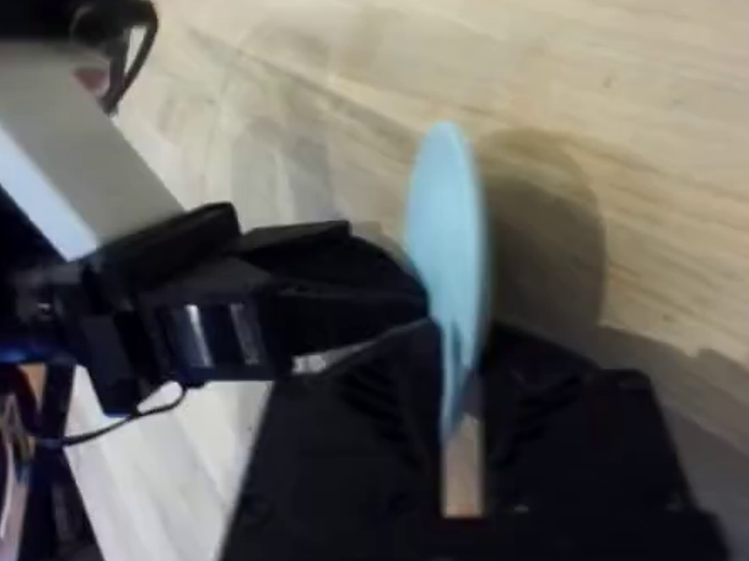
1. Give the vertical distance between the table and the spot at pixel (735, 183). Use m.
about 0.000 metres
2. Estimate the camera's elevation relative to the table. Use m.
about 0.183 metres
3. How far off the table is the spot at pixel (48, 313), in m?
about 0.123 metres
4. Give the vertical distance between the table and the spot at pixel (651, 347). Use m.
about 0.000 metres
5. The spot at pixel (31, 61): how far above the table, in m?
about 0.131 metres
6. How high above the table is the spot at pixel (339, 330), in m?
about 0.050 metres
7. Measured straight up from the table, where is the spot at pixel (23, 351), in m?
about 0.127 metres
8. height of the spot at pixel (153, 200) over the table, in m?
about 0.088 metres
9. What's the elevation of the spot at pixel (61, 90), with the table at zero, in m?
about 0.121 metres
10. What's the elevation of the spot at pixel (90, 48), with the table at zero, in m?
about 0.105 metres
